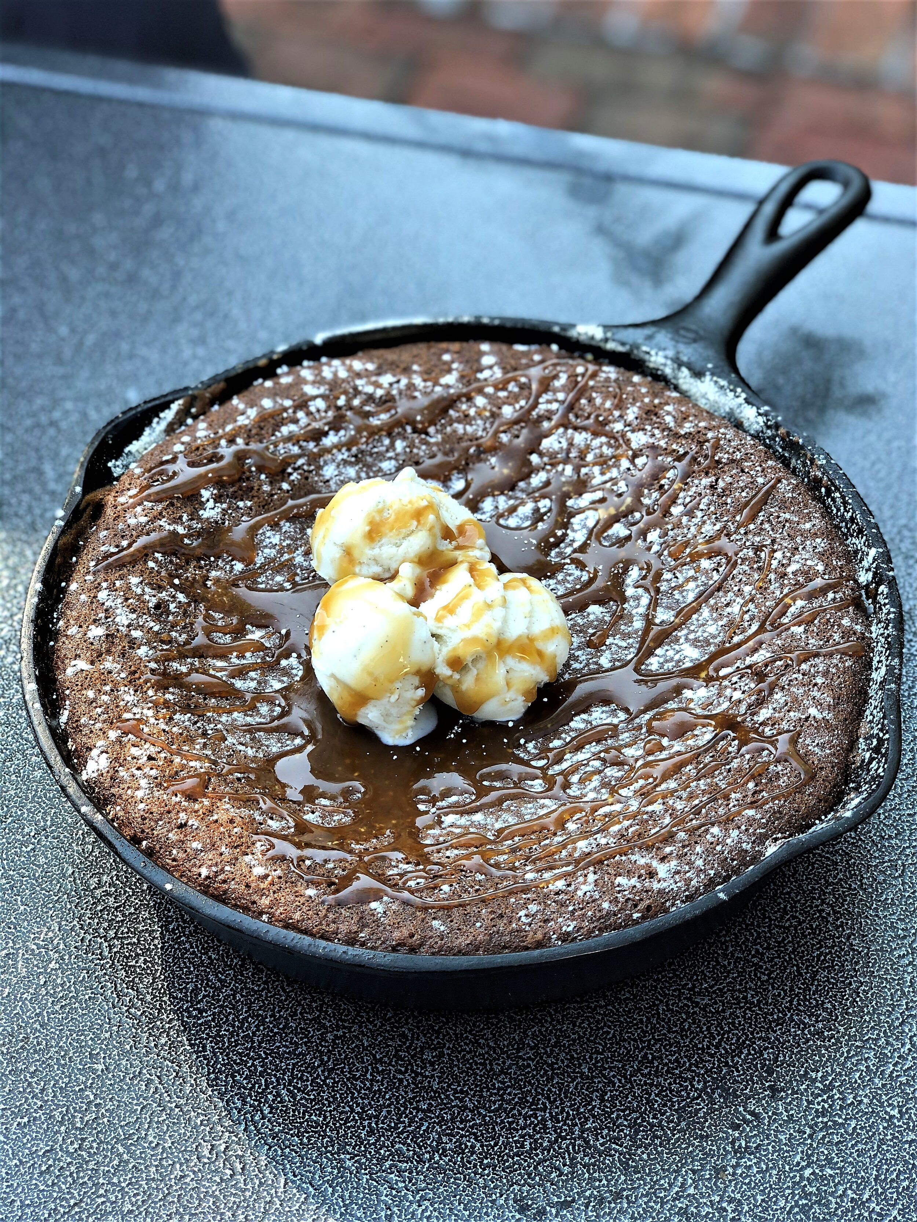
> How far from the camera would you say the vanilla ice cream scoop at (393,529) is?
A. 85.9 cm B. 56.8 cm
B
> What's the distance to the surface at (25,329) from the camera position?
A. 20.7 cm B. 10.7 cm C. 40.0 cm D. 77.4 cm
D
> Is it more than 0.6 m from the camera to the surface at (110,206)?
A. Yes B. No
A
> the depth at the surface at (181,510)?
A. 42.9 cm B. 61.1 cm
B
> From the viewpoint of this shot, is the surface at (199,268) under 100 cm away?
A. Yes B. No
A
